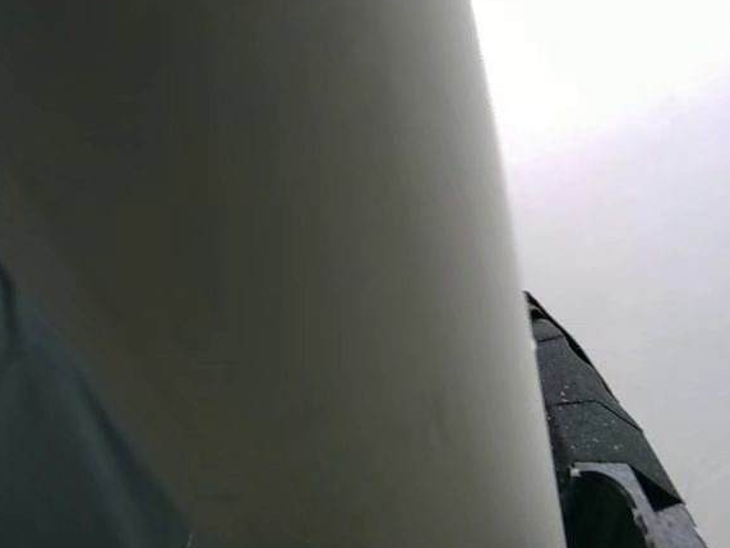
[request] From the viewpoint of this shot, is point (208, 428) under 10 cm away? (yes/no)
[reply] yes
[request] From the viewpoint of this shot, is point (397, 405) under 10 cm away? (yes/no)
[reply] yes
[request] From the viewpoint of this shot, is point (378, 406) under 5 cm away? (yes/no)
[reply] no
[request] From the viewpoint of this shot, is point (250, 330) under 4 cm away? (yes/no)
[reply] no
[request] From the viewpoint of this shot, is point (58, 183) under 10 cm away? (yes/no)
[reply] yes
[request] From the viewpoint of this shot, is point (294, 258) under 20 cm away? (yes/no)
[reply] yes
